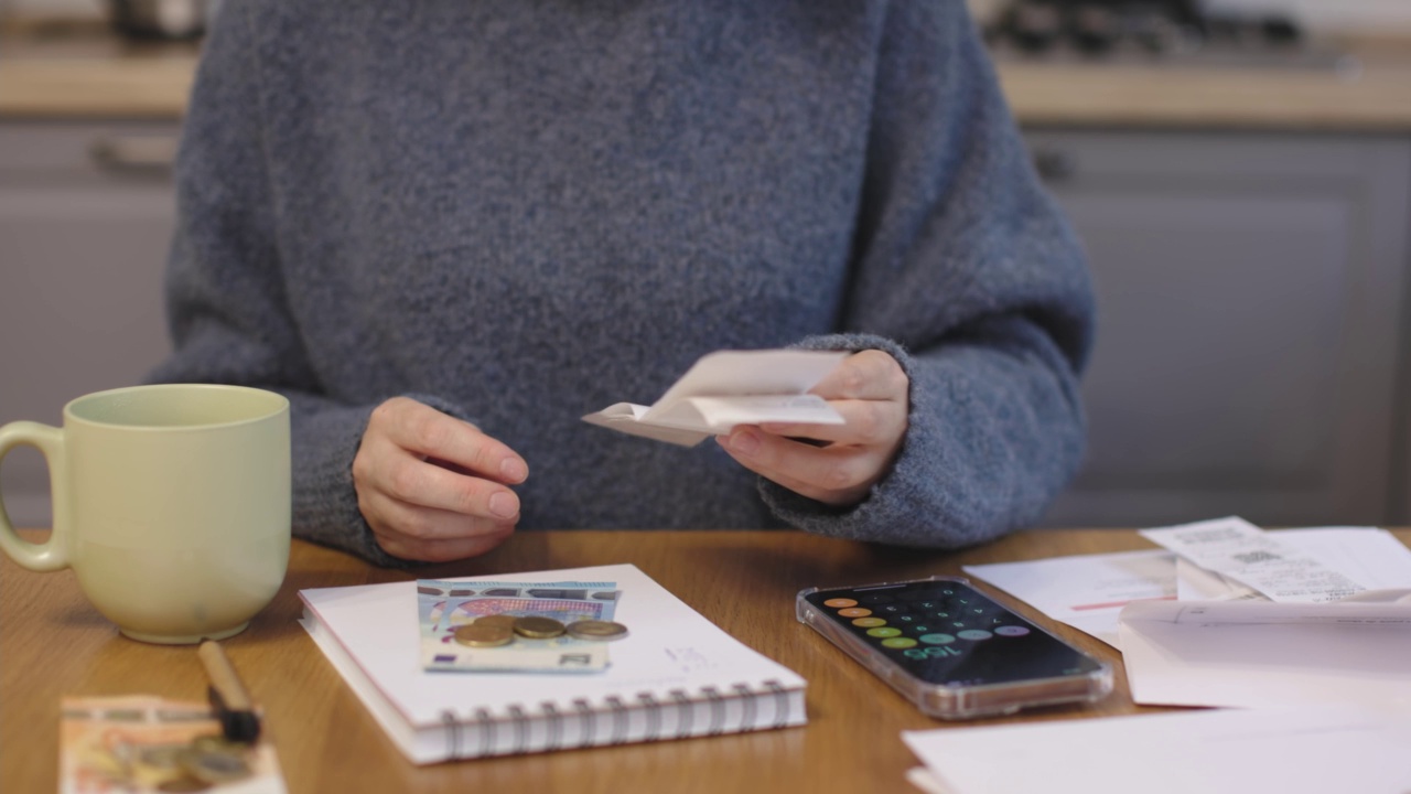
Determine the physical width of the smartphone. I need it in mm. 59 millimeters
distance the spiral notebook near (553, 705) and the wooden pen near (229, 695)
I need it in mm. 127 millimeters
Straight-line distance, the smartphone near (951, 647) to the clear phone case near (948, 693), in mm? 50 millimeters
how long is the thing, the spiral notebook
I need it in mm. 191 millimeters
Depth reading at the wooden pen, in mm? 793 millimeters
